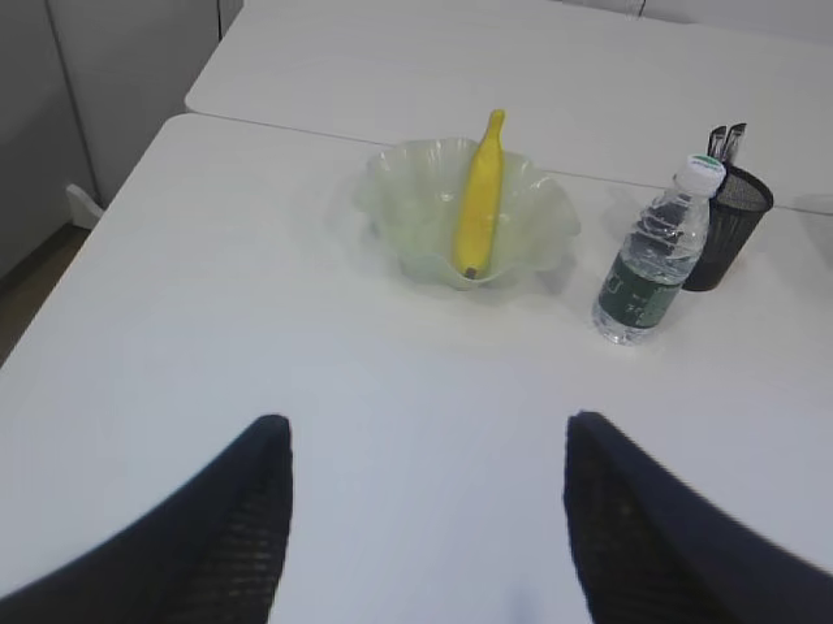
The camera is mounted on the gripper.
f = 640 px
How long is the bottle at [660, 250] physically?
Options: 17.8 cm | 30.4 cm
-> 17.8 cm
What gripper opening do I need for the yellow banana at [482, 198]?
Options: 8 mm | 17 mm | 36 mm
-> 36 mm
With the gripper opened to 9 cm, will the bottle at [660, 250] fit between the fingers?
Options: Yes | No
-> Yes
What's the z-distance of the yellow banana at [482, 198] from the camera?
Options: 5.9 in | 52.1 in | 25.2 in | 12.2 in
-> 25.2 in
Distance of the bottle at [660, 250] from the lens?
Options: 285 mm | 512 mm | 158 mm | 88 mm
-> 512 mm
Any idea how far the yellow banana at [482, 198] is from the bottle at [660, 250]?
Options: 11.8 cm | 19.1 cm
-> 19.1 cm
